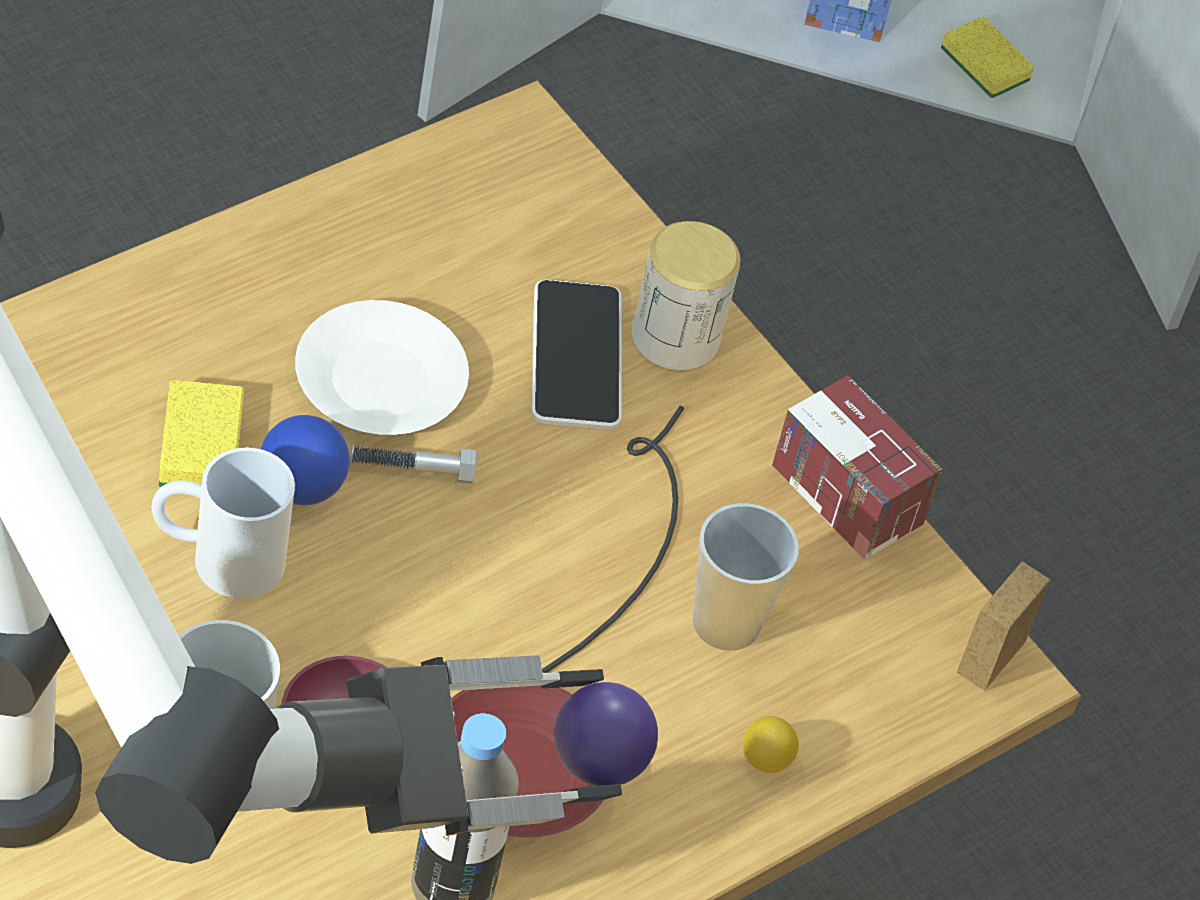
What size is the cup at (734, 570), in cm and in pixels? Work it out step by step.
Actual size: about 11.7 cm
Endpoints: (701, 638), (766, 508)
Size in the image = sqrt((766 - 701)^2 + (638 - 508)^2) = 145 px
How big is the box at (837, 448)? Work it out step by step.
Actual size: about 13.9 cm
Endpoints: (795, 406), (916, 527)
Size in the image = sqrt((916 - 795)^2 + (527 - 406)^2) = 171 px
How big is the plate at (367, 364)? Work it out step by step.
Actual size: about 13.9 cm
Endpoints: (296, 355), (467, 379)
Size in the image = sqrt((467 - 296)^2 + (379 - 355)^2) = 173 px
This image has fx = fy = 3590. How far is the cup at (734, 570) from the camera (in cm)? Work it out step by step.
Distance = focal length * actual size / size in the image = 3590 * 11.7 / 145 = 289.7 cm
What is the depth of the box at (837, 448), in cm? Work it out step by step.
Distance = focal length * actual size / size in the image = 3590 * 13.9 / 171 = 291.8 cm
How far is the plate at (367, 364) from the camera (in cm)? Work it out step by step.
Distance = focal length * actual size / size in the image = 3590 * 13.9 / 173 = 288.4 cm
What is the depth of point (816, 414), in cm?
286.3
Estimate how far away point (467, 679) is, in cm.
220.7
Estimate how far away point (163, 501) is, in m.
2.729
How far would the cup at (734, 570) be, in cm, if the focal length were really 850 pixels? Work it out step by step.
Distance = focal length * actual size / size in the image = 850 * 11.7 / 145 = 68.6 cm
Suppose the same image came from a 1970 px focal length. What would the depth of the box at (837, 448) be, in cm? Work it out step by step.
Distance = focal length * actual size / size in the image = 1970 * 13.9 / 171 = 160.1 cm
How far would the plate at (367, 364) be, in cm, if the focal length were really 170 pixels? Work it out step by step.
Distance = focal length * actual size / size in the image = 170 * 13.9 / 173 = 13.7 cm
